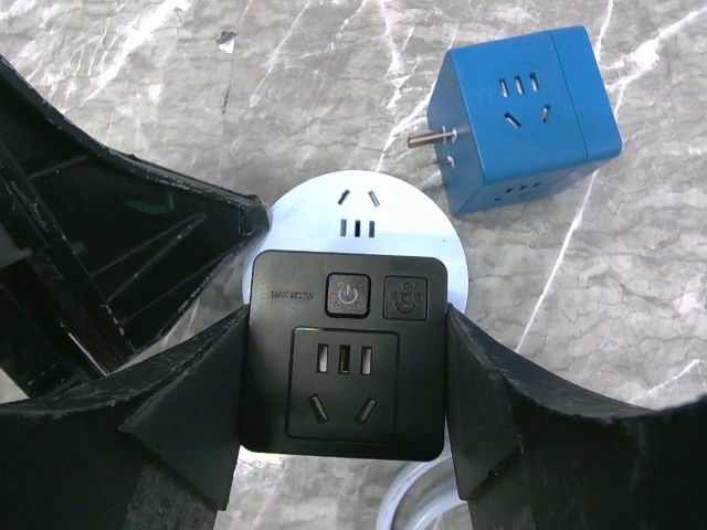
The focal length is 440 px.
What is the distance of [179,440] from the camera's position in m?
0.089

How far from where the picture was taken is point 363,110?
0.234 meters

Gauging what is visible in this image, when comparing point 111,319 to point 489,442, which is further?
point 111,319

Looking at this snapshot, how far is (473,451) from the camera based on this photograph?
0.327 feet

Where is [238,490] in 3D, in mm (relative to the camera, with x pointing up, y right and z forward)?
(-109, -59, 206)

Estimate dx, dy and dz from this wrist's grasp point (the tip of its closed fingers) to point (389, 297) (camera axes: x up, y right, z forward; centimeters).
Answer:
(0.8, 1.3, -2.2)

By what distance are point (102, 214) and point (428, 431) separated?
4.40 inches

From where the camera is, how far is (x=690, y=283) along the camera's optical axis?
22.3 centimetres

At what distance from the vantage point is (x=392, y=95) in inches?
9.26

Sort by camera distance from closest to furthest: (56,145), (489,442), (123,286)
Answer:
1. (489,442)
2. (56,145)
3. (123,286)

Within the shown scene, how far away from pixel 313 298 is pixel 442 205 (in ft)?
0.399

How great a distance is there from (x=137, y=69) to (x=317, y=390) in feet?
0.695

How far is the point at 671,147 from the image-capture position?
0.233 meters

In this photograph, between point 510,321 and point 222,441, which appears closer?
point 222,441

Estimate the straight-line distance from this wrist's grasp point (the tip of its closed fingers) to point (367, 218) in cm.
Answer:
6.1

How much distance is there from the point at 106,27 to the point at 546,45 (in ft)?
0.755

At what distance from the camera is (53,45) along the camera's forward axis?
0.237m

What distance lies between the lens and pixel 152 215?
13.8 cm

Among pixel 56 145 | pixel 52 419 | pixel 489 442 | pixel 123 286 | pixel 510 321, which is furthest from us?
pixel 510 321

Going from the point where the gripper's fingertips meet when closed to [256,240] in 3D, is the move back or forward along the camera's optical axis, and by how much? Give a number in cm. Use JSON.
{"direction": "forward", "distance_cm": 4.6}

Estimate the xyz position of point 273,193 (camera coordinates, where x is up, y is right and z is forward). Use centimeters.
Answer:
(3.6, -4.6, 22.7)

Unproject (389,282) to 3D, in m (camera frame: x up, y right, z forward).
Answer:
(-0.006, 0.008, 0.128)

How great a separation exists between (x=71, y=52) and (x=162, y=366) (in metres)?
0.230

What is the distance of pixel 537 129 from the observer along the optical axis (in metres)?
0.171

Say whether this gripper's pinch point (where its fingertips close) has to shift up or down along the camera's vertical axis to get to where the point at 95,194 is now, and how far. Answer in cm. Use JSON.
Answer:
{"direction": "up", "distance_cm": 3.7}

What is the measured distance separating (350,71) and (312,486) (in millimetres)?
215

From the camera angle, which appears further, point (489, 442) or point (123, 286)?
point (123, 286)
